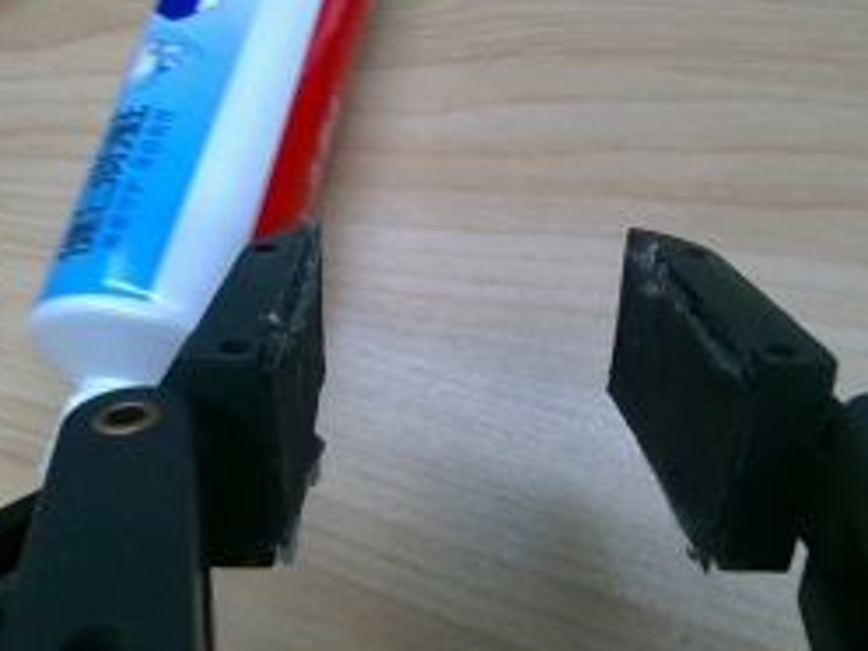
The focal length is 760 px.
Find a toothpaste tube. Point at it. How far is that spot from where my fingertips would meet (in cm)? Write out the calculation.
Where the fingertips would meet: pixel (468, 306), depth ≈ 11.2 cm
Toothpaste tube: pixel (204, 169), depth ≈ 12.7 cm
Forward = object depth - fingertip depth = 12.7 - 11.2 = 1.5 cm
Right of the fingertips ≈ -4.3 cm
Down from the fingertips ≈ -2.2 cm
Total distance = sqrt(forward^2 + right^2 + down^2) = sqrt(1.5^2 + (-4.3)^2 + (-2.2)^2) = 5.1 cm
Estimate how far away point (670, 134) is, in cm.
17.2
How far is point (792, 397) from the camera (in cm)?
7.0
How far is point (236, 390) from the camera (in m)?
0.07
